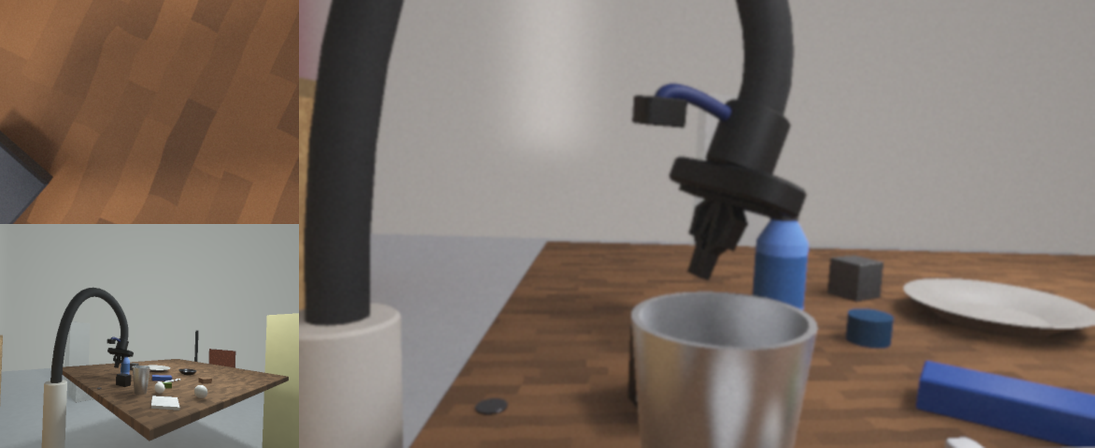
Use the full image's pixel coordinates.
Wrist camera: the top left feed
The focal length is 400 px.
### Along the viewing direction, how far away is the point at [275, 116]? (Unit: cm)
Maybe 19.3 cm.

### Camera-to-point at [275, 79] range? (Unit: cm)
It's roughly 19.2 cm from the lens.

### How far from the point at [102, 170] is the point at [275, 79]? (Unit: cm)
I'd say 9.2 cm.

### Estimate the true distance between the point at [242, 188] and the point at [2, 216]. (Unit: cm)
Close to 10.8 cm.

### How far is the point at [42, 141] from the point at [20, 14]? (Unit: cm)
roughly 5.9 cm

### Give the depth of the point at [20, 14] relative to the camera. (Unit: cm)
Around 17.9 cm.

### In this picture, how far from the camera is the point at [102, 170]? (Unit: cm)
Looks like 18.5 cm.

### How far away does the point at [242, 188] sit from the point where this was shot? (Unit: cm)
19.2 cm.

